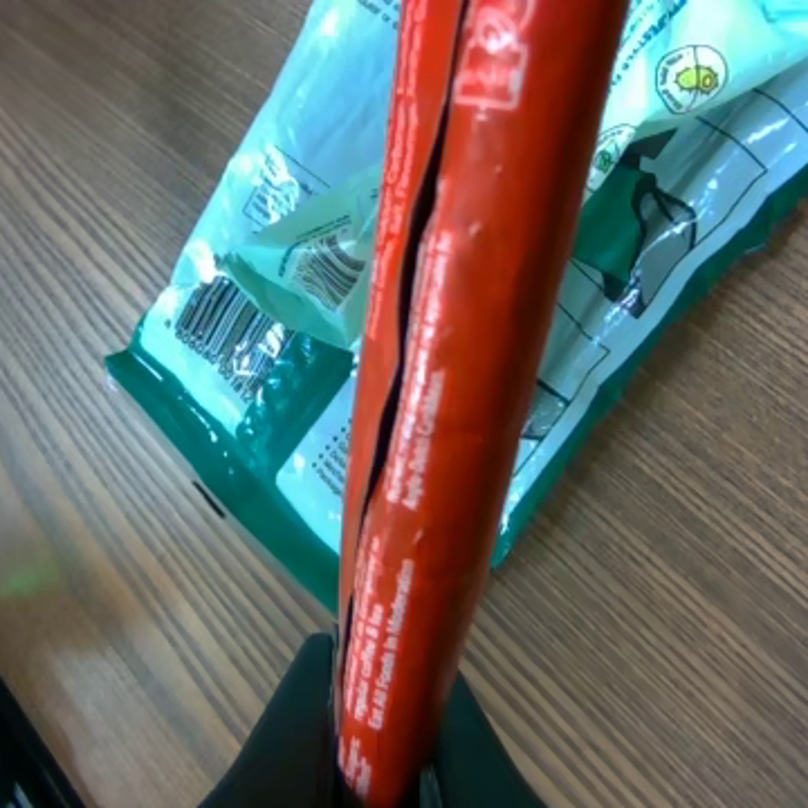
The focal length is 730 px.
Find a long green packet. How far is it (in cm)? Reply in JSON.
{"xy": [241, 382], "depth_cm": 22.3}
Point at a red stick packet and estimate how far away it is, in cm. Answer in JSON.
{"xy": [506, 59], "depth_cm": 5.1}
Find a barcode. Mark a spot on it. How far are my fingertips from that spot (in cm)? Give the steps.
Where the fingertips would meet: pixel (375, 670), depth ≈ 9.5 cm
Barcode: pixel (227, 328), depth ≈ 22.3 cm
Ahead = object depth − fingertip depth = 22.3 − 9.5 = 12.8 cm
Right of the fingertips ≈ -4.5 cm
Down from the fingertips ≈ -5.7 cm
Straight-line distance = √(ahead² + right² + down²) = √(12.8² + (-4.5)² + (-5.7)²) = 14.7 cm
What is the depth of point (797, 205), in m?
0.152
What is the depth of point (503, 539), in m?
0.185
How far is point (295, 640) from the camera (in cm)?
24.5
